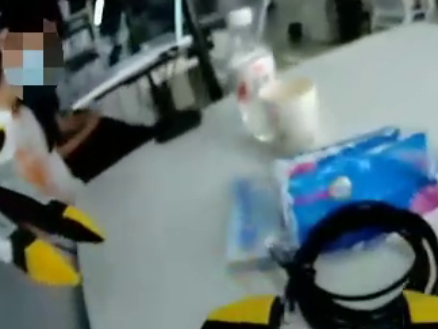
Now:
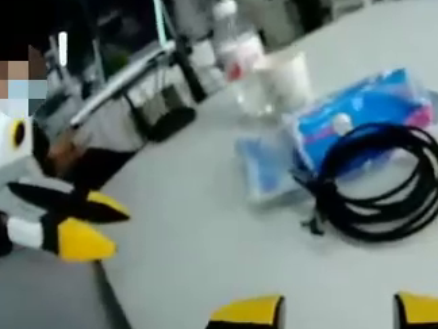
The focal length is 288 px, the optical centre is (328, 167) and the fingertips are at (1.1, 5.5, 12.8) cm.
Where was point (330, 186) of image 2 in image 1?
[308, 273]
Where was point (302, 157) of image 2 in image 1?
[286, 223]
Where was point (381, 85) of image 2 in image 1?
[396, 148]
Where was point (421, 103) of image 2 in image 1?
[436, 179]
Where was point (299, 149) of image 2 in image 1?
[284, 214]
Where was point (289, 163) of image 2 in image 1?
[275, 221]
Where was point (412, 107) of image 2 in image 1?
[426, 181]
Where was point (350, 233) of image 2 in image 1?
out of view
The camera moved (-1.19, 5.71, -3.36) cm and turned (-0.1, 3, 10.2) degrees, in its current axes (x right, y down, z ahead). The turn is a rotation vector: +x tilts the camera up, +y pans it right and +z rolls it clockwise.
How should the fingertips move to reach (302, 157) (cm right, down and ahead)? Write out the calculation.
Match in image 1: (286, 223)
Lens distortion: small
With the camera's turn undone = (286, 223) rotated by (0.1, -3, -10.2) degrees = (281, 231)
Parallax in y = 231 − 157 = 74 px
Pixels from centre = 231 − 167 = 64 px
Depth = (focal length × move down − pixels from centre × move ahead) / parallax = (288 × 5.71 − 64 × (-3.36)) / 74 = (1644.48 − (-215.04)) / 74 = 1859.52 / 74 = 25.1 cm
Right of the camera = (x − centre x) × depth / focal length = (302 − 328) × 25.1 / 288 = -2.3 cm
Down from the camera = (y − centre y) × depth / focal length = (157 − 167) × 25.1 / 288 = -0.9 cm
Offset = (right, down, depth) − fingertips = (-2.3, -0.9, 25.1) − (1.1, 5.5, 12.8) = (-3.4, -6.4, 12.3) cm
If I closed now, would that point be between the fingertips? no
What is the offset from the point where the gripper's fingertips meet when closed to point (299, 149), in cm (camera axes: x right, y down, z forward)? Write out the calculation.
Match in image 1: (284, 214)
Lens distortion: small
With the camera's turn undone = (284, 214) rotated by (0.1, -3, -10.2) degrees = (278, 222)
Parallax in y = 222 − 149 = 73 px
Pixels from centre = 222 − 167 = 55 px
Depth = (focal length × move down − pixels from centre × move ahead) / parallax = (288 × 5.71 − 55 × (-3.36)) / 73 = (1644.48 − (-184.8)) / 73 = 1829.28 / 73 = 25.1 cm
Right of the camera = (x − centre x) × depth / focal length = (299 − 328) × 25.1 / 288 = -2.5 cm
Down from the camera = (y − centre y) × depth / focal length = (149 − 167) × 25.1 / 288 = -1.6 cm
Offset = (right, down, depth) − fingertips = (-2.5, -1.6, 25.1) − (1.1, 5.5, 12.8) = (-3.6, -7.1, 12.3) cm
If I closed now, would that point be between the fingertips? no
